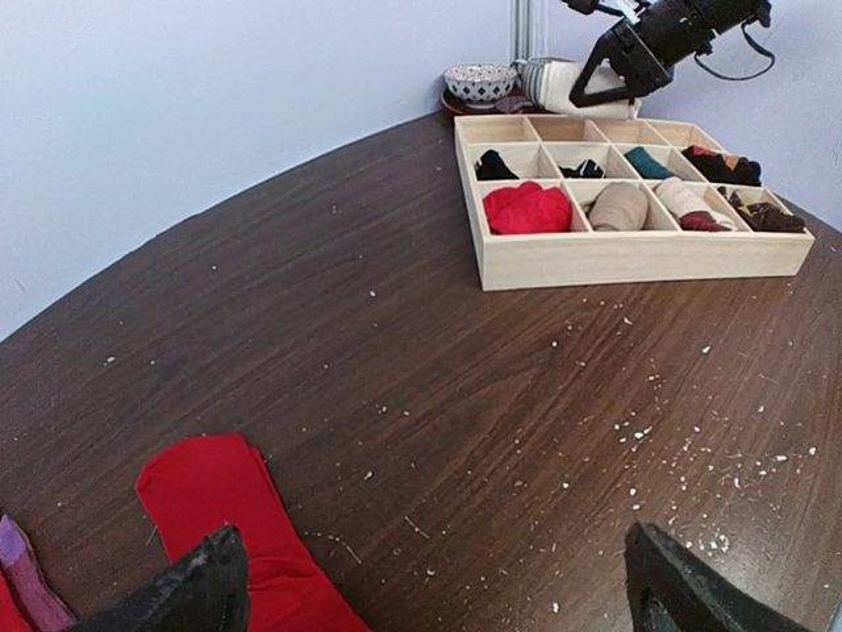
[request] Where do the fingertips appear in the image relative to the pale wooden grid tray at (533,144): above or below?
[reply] Below.
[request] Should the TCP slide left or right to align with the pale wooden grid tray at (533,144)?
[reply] Right.
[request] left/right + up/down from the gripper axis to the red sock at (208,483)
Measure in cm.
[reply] 14.0 cm to the left and 9.9 cm down.
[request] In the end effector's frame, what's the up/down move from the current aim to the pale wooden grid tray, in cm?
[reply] 8.1 cm up.
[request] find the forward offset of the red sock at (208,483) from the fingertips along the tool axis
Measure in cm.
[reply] 11.0 cm.
